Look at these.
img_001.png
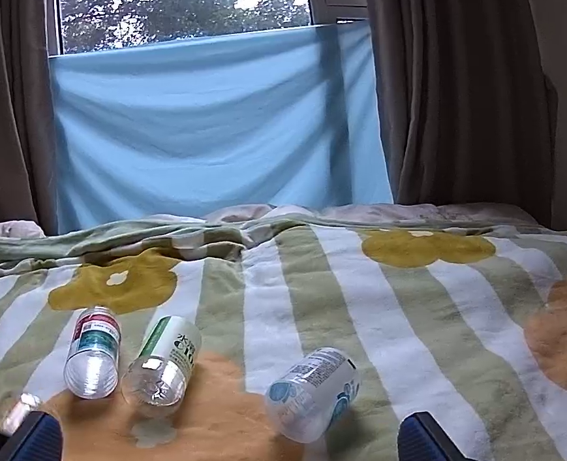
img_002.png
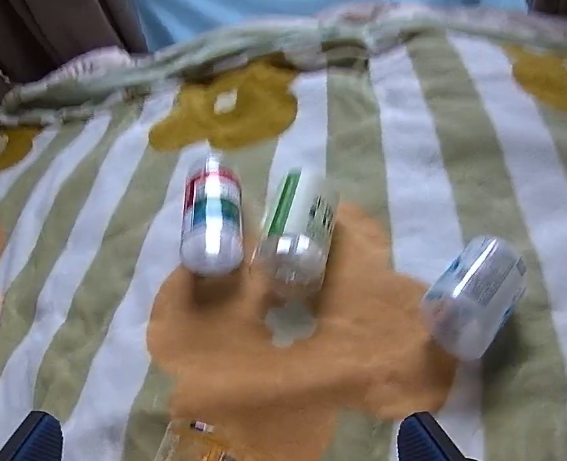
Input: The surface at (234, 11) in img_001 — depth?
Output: Approx. 1182 mm.
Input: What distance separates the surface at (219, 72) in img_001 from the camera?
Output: Approx. 1181 mm.
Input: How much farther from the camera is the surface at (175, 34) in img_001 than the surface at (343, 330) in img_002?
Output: 859 mm.
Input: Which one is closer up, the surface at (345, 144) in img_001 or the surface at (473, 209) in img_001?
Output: The surface at (473, 209) in img_001.
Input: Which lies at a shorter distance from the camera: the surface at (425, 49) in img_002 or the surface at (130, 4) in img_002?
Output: The surface at (425, 49) in img_002.
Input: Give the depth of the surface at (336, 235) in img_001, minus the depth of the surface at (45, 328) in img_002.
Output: 344 mm.
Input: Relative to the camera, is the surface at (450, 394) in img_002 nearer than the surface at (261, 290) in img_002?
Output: Yes.
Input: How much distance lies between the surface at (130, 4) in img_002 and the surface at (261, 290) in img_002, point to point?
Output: Approx. 1001 mm.
